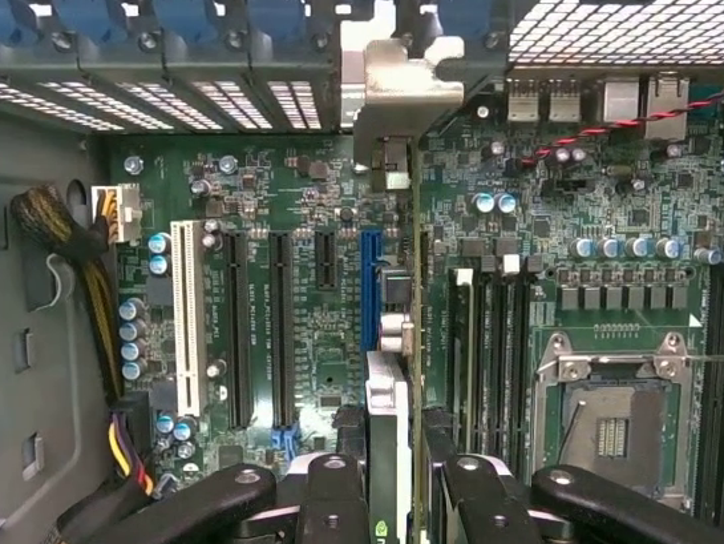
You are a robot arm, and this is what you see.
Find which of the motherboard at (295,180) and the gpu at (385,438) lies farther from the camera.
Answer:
The motherboard
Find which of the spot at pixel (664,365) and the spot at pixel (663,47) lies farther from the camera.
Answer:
The spot at pixel (664,365)
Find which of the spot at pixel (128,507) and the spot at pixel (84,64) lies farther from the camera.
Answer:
The spot at pixel (128,507)
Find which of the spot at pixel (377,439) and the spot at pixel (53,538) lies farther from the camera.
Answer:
The spot at pixel (53,538)
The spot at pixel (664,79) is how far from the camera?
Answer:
206 millimeters
